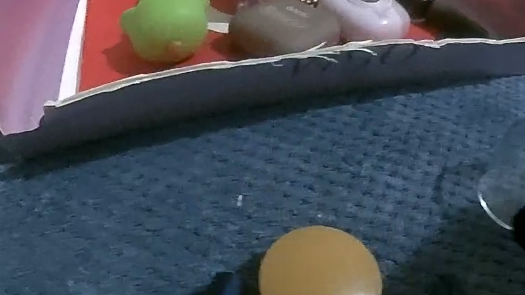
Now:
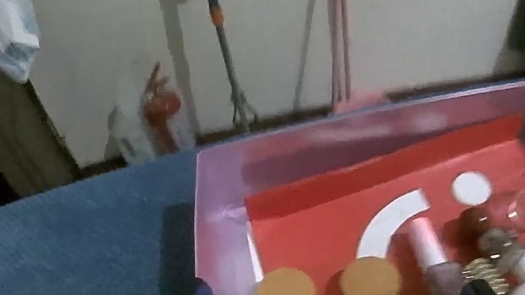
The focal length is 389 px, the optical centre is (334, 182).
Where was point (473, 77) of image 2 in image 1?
hidden
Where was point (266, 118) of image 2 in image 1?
hidden
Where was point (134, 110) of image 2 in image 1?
hidden
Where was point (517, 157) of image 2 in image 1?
out of view
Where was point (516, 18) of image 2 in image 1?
out of view
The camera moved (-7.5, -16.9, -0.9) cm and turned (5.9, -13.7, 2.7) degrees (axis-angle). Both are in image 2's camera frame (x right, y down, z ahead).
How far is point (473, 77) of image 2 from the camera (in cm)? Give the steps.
Same point in image 1: hidden, so can't triangulate
Depth by eye ≈ 153.7 cm
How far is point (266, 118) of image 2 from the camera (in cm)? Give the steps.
Same point in image 1: hidden, so can't triangulate
Depth by eye ≈ 140.9 cm
